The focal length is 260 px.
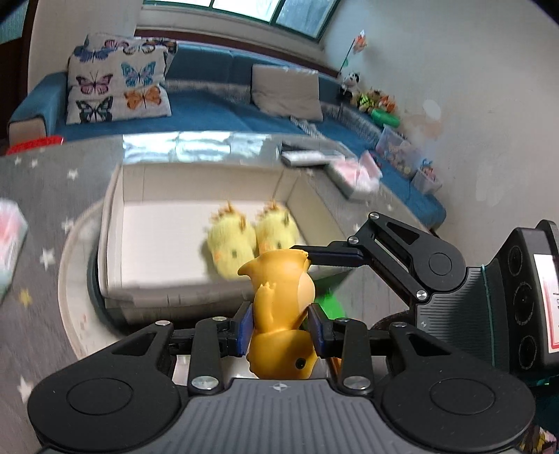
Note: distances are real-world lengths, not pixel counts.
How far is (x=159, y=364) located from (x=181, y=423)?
0.090 ft

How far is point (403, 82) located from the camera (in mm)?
1778

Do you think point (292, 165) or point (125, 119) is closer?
point (292, 165)

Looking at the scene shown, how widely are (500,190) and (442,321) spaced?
204.1 centimetres

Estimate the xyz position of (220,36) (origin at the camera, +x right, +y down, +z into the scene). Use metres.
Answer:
(-0.491, -1.688, 1.541)

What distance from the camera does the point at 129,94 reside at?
102.2 cm

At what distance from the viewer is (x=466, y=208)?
5.411ft

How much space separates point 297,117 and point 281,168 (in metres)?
1.679

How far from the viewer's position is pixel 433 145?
1.754m

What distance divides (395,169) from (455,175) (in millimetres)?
524

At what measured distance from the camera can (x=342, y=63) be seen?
7.127ft

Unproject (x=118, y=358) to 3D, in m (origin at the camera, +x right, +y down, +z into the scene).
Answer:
(-0.050, 0.034, 0.063)

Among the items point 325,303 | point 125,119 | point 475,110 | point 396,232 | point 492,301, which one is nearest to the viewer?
point 492,301

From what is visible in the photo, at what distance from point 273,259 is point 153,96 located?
1.447m

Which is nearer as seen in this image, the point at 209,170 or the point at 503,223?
the point at 209,170

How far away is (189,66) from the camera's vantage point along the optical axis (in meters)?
1.342

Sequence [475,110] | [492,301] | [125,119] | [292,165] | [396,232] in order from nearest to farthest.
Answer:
1. [492,301]
2. [396,232]
3. [292,165]
4. [125,119]
5. [475,110]

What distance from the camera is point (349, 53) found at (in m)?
2.058

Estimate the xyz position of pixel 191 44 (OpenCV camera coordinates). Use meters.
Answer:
(-0.612, -1.368, 1.291)

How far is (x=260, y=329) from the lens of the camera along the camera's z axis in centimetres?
13.4

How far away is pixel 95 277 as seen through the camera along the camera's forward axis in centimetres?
24.0

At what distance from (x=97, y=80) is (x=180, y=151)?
43.57 inches

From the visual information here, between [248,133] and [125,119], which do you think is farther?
[125,119]
